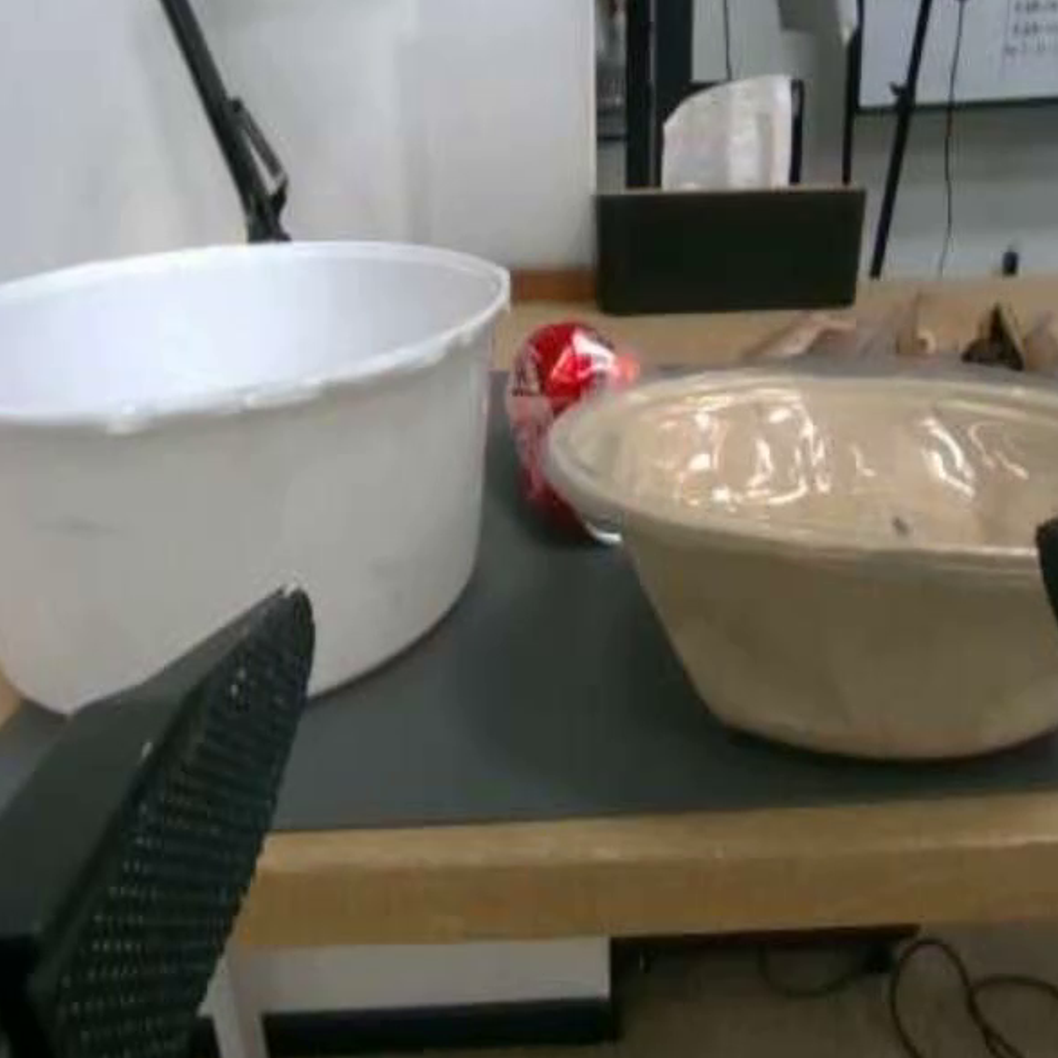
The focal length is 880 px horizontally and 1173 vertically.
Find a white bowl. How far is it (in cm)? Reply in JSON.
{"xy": [840, 638], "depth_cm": 23.3}
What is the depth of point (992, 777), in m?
0.26
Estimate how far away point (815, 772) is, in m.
0.26
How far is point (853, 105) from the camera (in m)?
2.55
